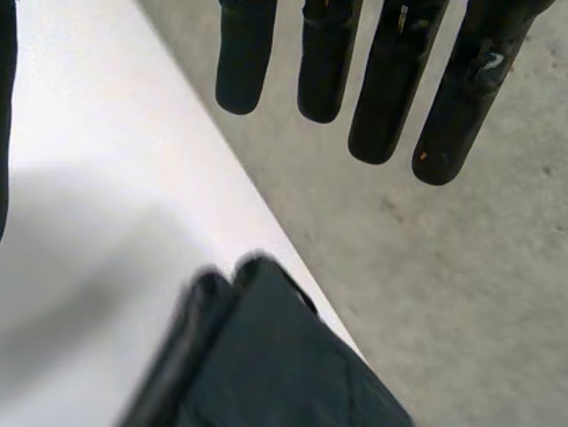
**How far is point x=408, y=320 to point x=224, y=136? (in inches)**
10.9 inches.

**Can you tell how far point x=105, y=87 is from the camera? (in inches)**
15.0 inches.

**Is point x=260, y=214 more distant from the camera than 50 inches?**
No.

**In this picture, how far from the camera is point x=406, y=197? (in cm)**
54.8 centimetres.

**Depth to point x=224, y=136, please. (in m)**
0.567 metres.

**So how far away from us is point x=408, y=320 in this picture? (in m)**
0.577 metres.

